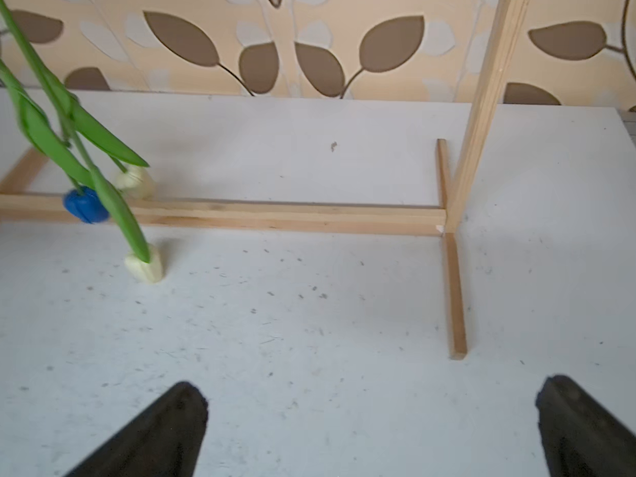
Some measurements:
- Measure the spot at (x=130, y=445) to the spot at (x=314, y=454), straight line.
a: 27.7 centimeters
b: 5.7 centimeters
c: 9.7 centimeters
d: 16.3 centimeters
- a
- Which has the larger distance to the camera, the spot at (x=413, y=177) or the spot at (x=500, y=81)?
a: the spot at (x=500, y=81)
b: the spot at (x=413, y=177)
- b
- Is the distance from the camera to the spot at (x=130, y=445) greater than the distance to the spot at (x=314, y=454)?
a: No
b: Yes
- a
